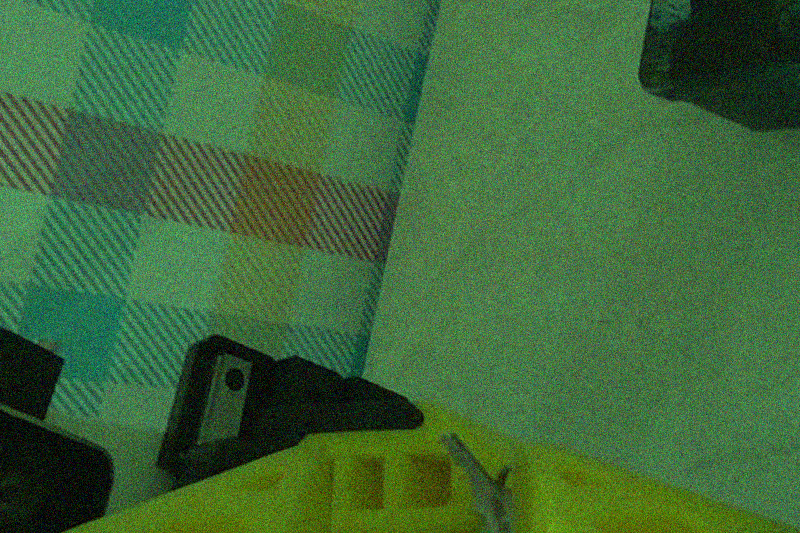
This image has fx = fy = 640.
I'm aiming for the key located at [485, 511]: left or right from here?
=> My answer: right.
